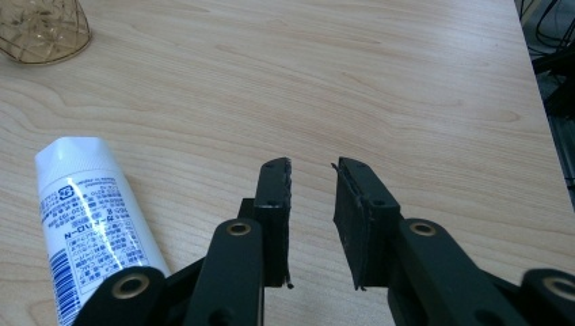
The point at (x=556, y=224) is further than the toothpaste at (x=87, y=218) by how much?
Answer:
4.3 centimeters.
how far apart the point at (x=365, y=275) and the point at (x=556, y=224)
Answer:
16.8 centimeters.
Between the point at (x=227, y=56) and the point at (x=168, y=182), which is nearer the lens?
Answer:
The point at (x=168, y=182).
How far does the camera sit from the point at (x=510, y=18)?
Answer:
30.9 centimeters.
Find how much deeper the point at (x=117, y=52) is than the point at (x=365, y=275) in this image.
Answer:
17.6 centimeters.
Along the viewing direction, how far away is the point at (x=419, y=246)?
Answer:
6.4 centimeters.
